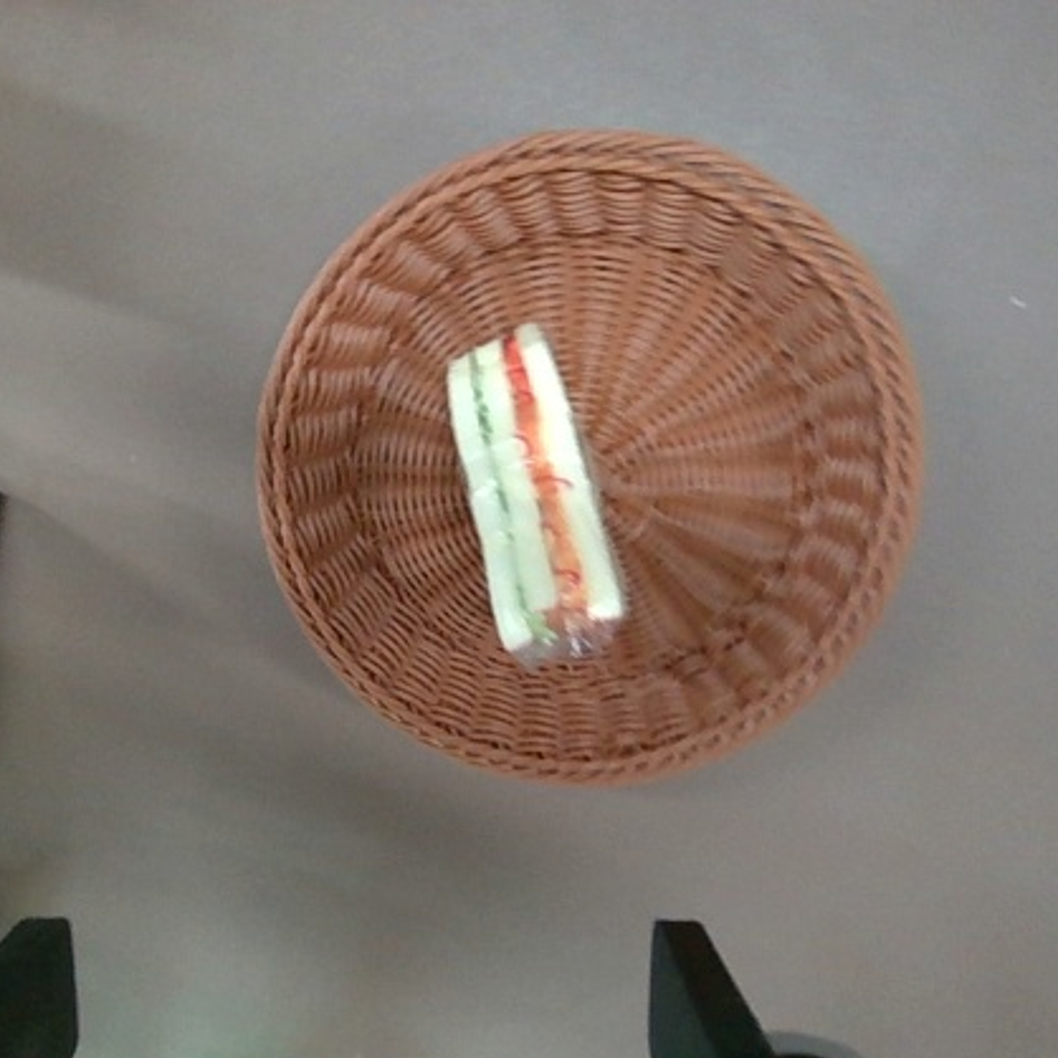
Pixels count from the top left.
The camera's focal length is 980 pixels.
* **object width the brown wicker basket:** 28.8 centimeters
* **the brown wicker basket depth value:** 45.2 centimeters
